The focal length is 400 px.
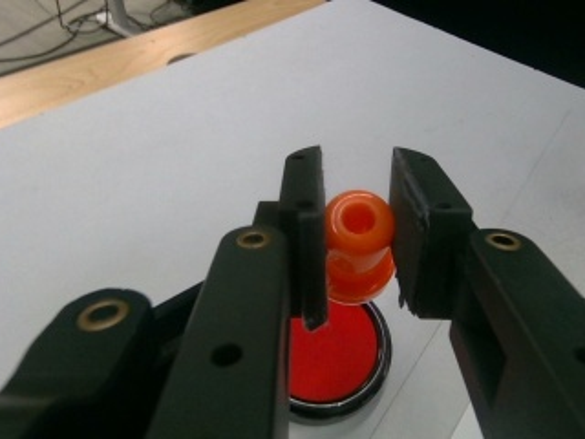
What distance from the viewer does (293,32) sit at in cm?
41.4

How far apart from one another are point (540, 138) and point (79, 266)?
35.2 cm

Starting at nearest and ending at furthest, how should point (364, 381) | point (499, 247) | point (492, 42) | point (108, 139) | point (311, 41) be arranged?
point (499, 247)
point (364, 381)
point (108, 139)
point (311, 41)
point (492, 42)

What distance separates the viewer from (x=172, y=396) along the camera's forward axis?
0.148ft

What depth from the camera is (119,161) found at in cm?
26.6

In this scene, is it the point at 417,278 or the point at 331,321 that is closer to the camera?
the point at 417,278

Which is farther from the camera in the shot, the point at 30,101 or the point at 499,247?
the point at 30,101

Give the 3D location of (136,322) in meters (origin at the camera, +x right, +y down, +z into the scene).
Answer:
(-0.022, 0.015, 0.059)

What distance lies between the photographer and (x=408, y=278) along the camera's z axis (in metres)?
0.08

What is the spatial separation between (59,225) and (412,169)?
0.21 m

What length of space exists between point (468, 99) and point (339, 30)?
164 mm

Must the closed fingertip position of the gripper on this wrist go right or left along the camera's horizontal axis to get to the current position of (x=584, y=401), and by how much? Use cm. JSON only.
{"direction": "right", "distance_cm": 1.7}

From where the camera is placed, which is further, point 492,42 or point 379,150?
point 492,42

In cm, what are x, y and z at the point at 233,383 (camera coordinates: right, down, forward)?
(-0.7, 1.9, 4.6)

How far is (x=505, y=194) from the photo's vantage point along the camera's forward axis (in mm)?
272

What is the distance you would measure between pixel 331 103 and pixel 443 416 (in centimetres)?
24.7

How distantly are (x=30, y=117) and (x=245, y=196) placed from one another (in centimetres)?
16.3

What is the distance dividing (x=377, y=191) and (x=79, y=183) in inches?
7.32

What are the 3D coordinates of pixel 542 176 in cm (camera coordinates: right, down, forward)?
(19.2, -3.3, 28.8)

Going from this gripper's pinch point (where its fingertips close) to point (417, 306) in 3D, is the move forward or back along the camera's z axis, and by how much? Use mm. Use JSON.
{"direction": "back", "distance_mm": 25}

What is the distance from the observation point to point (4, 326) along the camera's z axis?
0.621 ft

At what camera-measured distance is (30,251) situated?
0.22 m

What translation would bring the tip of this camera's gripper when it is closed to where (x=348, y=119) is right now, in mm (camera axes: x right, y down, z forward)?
(31, -76, 210)

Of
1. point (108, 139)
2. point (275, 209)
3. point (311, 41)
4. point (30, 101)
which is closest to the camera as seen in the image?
point (275, 209)

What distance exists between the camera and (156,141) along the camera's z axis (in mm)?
282

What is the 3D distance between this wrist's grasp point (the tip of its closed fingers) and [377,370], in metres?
0.10

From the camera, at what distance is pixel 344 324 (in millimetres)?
186
